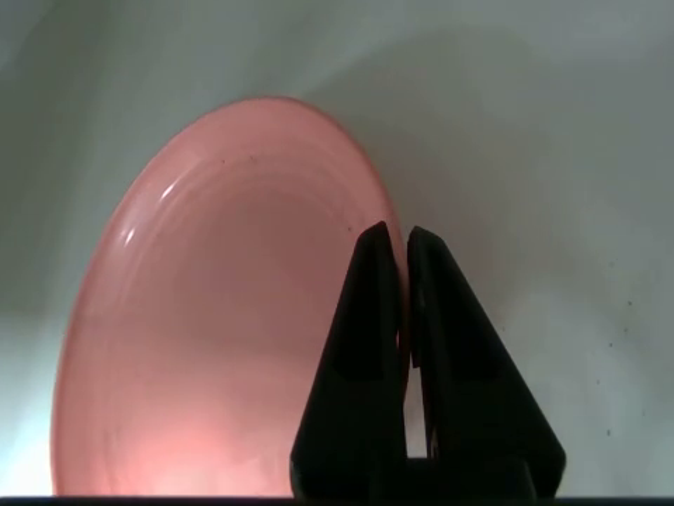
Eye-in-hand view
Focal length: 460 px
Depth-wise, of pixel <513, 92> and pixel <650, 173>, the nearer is pixel <650, 173>.
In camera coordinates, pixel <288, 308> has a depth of 15.1 centimeters.
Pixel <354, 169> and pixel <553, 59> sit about 7.7 centimeters from each other.
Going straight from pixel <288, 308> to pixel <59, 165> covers 21.7 centimeters.
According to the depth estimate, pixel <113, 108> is 28.0 centimeters from the camera.
